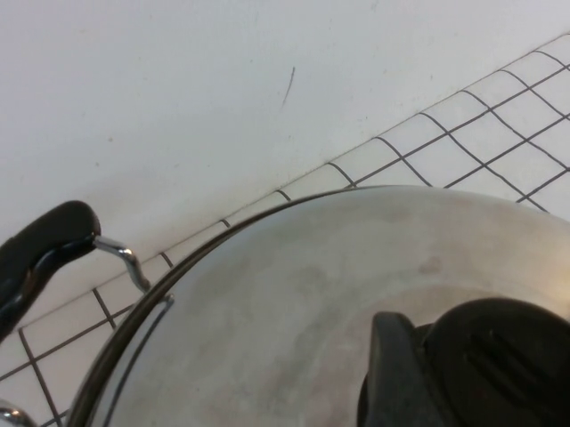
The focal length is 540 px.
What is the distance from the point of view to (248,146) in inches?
15.29

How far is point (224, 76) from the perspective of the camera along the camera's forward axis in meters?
0.34

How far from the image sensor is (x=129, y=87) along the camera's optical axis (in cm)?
30.2

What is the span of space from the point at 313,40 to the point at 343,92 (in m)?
0.07

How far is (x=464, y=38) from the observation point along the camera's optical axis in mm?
468

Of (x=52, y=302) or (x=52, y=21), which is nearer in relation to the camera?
(x=52, y=21)

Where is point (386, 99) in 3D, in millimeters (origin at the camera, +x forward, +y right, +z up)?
(454, 88, 103)

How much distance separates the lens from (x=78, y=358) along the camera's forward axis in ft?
1.23

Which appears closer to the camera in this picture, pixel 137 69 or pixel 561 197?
pixel 137 69

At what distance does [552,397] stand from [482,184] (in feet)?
1.29

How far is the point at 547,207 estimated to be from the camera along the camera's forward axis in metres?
0.46

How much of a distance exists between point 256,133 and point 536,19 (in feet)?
1.10

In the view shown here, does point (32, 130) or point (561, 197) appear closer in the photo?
point (32, 130)

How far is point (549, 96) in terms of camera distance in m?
0.56

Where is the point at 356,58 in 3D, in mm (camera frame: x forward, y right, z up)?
(397, 55, 120)

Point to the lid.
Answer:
[294, 302]

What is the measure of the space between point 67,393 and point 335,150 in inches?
10.83

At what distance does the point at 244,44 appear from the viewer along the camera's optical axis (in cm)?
32.7

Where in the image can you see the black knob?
(508,347)
